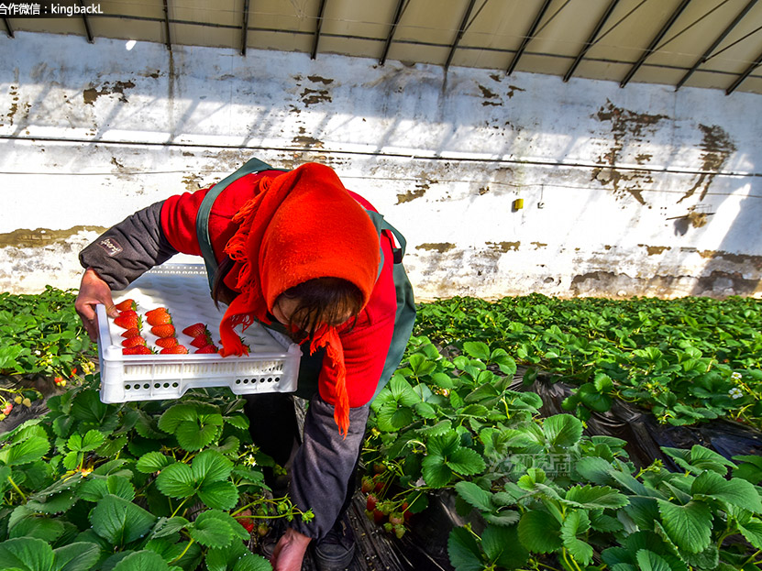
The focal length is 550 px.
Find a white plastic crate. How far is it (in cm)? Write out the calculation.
Position in the image: (191, 365)
Opposite edges: (101, 330), (297, 361)
Size in pixels = √((297 − 101)² + (361 − 330)²) = 198 px
Physical size ≈ 39.0 cm
Distance = focal length × physical size ÷ size in pixels = 550 × 39.0 ÷ 198 = 108.3 cm
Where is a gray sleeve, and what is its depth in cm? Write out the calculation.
Position in the image: (325, 466)
Opposite edges: (309, 537), (333, 407)
Size in pixels = √((333 − 309)² + (537 − 407)²) = 132 px
Physical size ≈ 24.6 cm
Distance = focal length × physical size ÷ size in pixels = 550 × 24.6 ÷ 132 = 102.5 cm
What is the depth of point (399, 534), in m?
1.17
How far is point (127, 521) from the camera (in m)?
0.76
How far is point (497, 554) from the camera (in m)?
0.86
